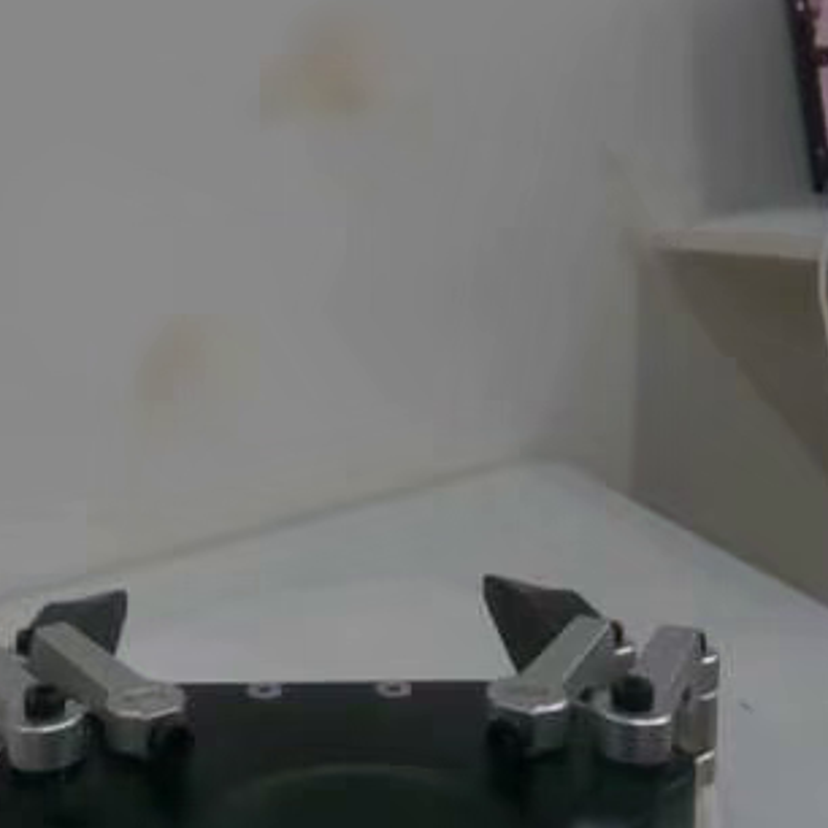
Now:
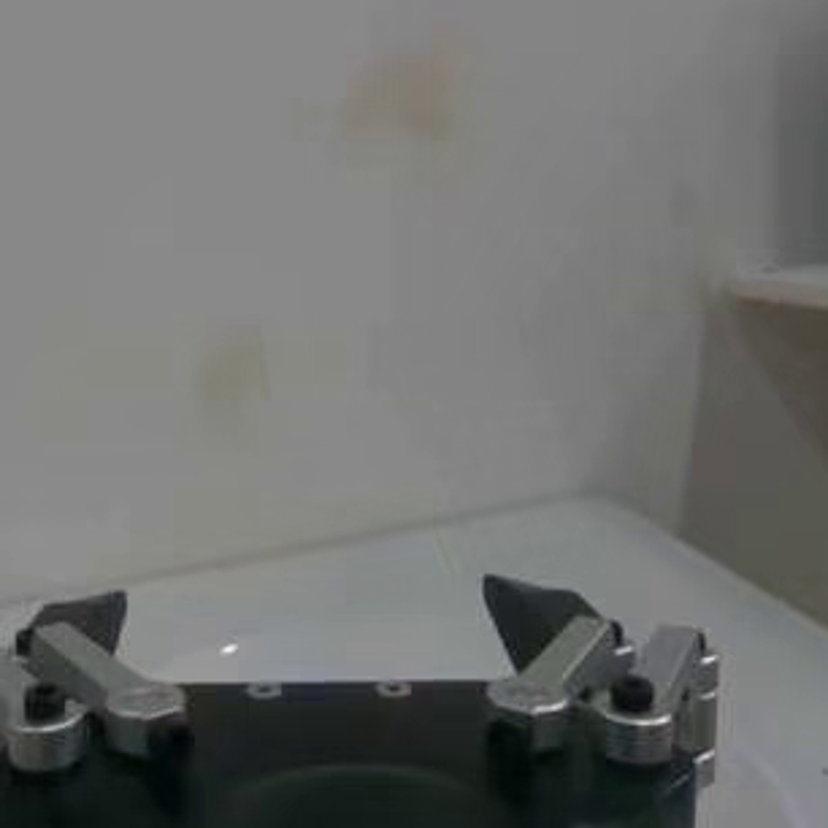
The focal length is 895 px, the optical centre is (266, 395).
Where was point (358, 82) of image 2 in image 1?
[271, 67]
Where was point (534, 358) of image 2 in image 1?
[471, 327]
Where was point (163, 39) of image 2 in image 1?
[72, 38]
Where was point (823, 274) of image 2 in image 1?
[747, 222]
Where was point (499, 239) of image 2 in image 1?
[426, 212]
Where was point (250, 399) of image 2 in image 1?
[191, 389]
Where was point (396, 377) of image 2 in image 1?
[335, 356]
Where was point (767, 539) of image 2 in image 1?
[719, 488]
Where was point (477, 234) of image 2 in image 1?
[403, 208]
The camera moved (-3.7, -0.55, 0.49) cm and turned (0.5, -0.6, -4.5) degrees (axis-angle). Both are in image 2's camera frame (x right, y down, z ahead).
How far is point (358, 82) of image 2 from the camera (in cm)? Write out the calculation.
Same point in image 1: (271, 67)
Lens distortion: small
Without the rotation = (271, 67) rotated by (-0.5, 0.6, 4.5) degrees = (306, 78)
Disparity in x = 306 - 358 = -52 px
Pixels from centre = 306 - 266 = 40 px
Depth = (focal length × move right - pixels from centre × move ahead) / disparity = (895 × (-3.7) - 40 × 0.49) / (-52) = (-3311.5 - 19.6) / (-52) = -3331.1 / (-52) = 64.1 cm
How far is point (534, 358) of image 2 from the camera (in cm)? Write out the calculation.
Same point in image 1: (471, 327)
Lens distortion: small
Without the rotation = (471, 327) rotated by (-0.5, 0.6, 4.5) degrees = (485, 351)
Disparity in x = 485 - 534 = -49 px
Pixels from centre = 485 - 266 = 219 px
Depth = (focal length × move right - pixels from centre × move ahead) / disparity = (895 × (-3.7) - 219 × 0.49) / (-49) = (-3311.5 - 107.31) / (-49) = -3418.81 / (-49) = 69.8 cm
